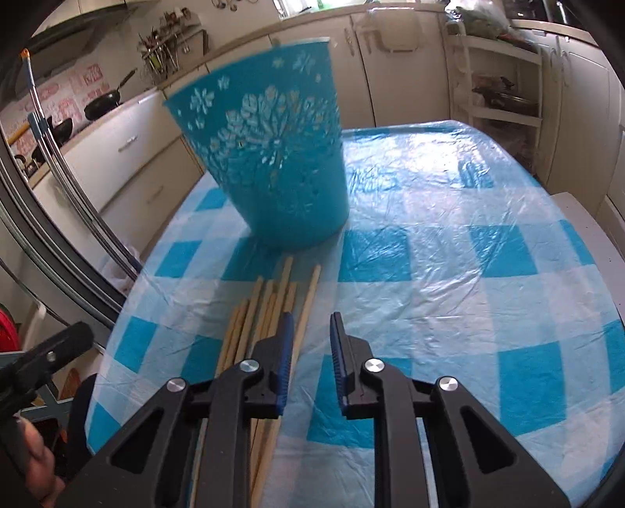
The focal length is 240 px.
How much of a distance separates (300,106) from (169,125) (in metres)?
1.421

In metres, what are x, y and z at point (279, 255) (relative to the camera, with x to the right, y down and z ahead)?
(-0.030, -0.005, 0.213)

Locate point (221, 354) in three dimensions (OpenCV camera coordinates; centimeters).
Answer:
(-6.7, 6.8, 15.8)

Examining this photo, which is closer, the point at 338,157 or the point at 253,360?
the point at 253,360

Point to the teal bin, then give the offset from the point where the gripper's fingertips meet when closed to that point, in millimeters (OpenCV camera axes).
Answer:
(274,156), offset (-25, -103, 11)

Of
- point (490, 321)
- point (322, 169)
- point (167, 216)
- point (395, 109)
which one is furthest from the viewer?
point (167, 216)

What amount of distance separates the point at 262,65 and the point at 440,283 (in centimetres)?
17.7

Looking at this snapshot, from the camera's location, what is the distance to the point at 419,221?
0.642 ft

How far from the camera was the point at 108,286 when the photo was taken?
0.357 m

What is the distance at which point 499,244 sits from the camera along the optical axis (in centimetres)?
15.4

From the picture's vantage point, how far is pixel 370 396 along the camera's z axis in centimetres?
6.8

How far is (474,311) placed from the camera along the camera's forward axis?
0.131m

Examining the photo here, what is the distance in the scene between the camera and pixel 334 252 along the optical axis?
0.200 meters

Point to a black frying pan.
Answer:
[104, 104]

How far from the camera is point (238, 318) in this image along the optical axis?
17.7 centimetres

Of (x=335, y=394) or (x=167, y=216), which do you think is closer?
(x=335, y=394)

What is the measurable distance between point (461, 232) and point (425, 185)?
7.4cm

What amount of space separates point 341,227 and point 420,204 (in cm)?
8.0

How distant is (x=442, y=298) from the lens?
0.475 ft

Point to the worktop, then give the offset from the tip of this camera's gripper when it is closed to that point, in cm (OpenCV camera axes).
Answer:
(449,274), offset (9.9, -2.7, 2.6)
